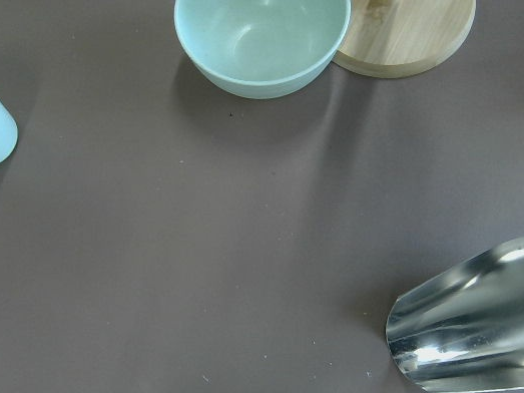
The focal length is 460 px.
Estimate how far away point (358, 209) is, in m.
0.367
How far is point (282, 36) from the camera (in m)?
0.404
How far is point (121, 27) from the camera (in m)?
0.423
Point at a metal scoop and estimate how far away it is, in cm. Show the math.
Position in the image: (490, 316)
Endpoints: (479, 254), (490, 391)
Size in the image = sqrt((490 - 479)**2 + (391 - 254)**2) = 137 px
Physical size ~ 9.3 cm
Distance from the camera = focal length * physical size / size in the image = 460 * 9.3 / 137 = 31.2 cm
